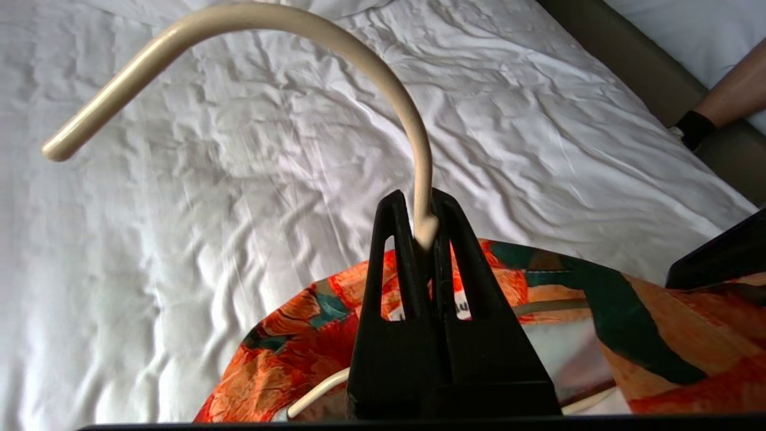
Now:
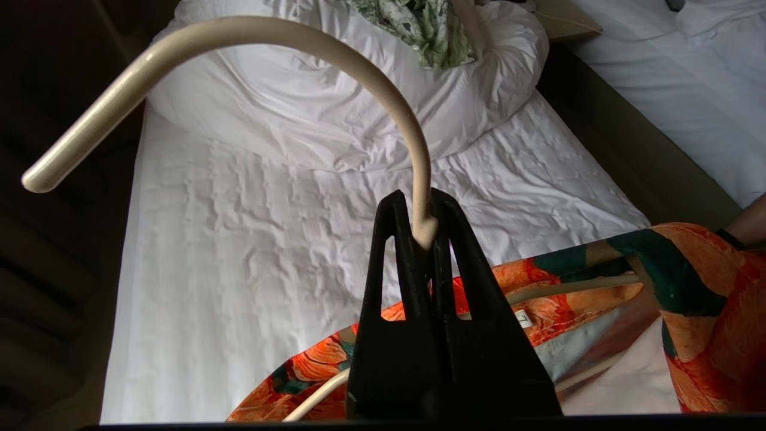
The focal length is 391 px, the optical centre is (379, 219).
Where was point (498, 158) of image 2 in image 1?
[432, 10]
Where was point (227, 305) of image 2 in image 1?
[37, 196]
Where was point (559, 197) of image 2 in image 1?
[509, 50]
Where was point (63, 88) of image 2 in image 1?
out of view
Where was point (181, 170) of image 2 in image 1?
out of view
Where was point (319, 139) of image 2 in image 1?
out of view
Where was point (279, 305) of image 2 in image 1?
[119, 192]
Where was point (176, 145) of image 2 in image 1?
out of view
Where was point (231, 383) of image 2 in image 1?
[29, 299]
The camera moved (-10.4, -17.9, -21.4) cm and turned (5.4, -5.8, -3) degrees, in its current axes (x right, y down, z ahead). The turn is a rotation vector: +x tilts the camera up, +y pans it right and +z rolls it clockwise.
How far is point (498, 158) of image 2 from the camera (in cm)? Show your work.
Match in image 1: (432, 10)
Lens distortion: small
Without the rotation = (432, 10) rotated by (-5.4, 5.8, 3) degrees = (479, 56)
Shift in y = 56 - 158 = -102 px
Pixels from centre = 56 - 219 = -163 px
Depth = (focal length * move down - pixels from centre * move ahead) / shift = (391 * (-17.9) - (-163) * (-21.4)) / (-102) = (-6998.9 - 3488.2) / (-102) = -10487.1 / (-102) = 102.8 cm
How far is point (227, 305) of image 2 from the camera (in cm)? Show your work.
Match in image 1: (37, 196)
Lens distortion: small
Without the rotation = (37, 196) rotated by (-5.4, 5.8, 3) degrees = (103, 218)
Shift in x = 103 - 227 = -124 px
Pixels from centre = 103 - 379 = -276 px
Depth = (focal length * move right - pixels from centre * move ahead) / shift = (391 * (-10.4) - (-276) * (-21.4)) / (-124) = (-4066.4 - 5906.4) / (-124) = -9972.8 / (-124) = 80.4 cm
